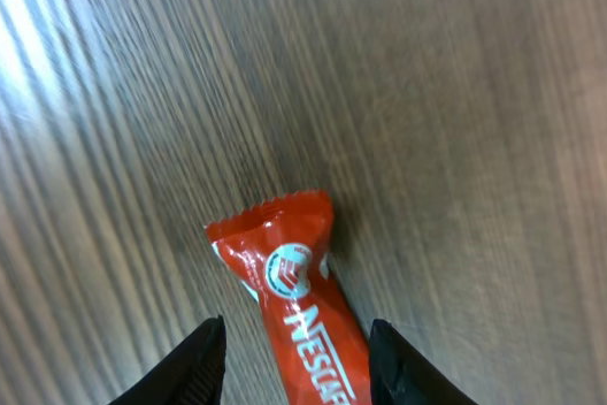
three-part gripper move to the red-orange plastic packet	left 0.3 inches, up 0.9 inches and forward 0.4 inches
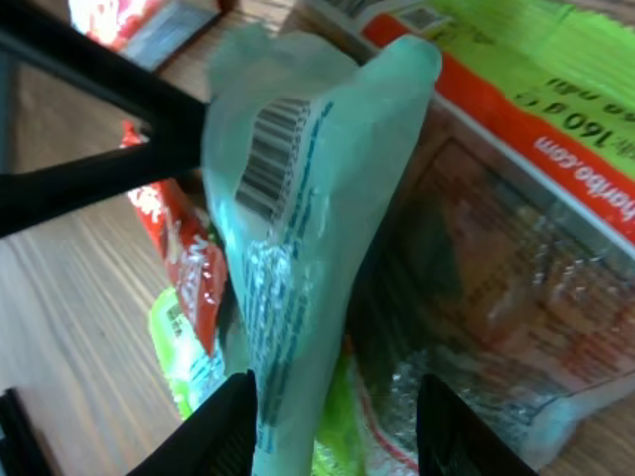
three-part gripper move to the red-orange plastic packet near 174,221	left 2.1 inches, up 0.2 inches and forward 2.7 inches
